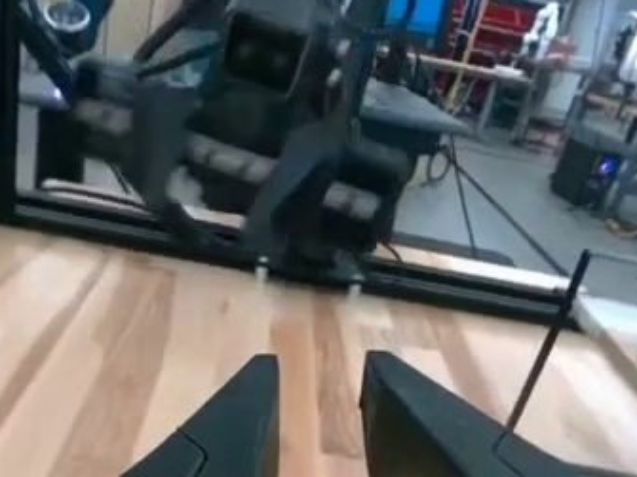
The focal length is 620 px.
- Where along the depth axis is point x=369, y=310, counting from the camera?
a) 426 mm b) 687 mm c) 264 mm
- b
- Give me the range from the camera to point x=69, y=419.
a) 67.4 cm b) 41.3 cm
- b
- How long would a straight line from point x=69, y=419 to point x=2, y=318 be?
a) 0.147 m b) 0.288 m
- a
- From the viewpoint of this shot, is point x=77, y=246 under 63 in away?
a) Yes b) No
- a
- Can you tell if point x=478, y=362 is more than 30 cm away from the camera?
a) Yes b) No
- a
